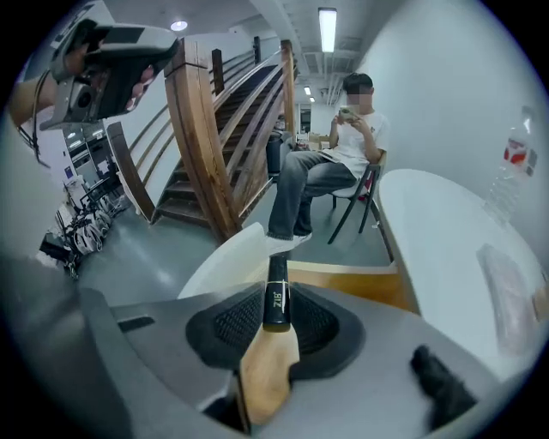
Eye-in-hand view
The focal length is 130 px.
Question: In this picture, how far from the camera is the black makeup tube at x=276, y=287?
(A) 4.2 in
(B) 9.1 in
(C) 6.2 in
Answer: A

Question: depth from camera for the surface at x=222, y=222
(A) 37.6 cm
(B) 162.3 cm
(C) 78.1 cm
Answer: C

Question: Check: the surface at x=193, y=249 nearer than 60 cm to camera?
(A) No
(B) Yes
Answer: A

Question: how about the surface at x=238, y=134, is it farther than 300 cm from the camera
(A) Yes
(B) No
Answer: B

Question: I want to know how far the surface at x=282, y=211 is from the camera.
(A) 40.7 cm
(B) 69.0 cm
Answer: B

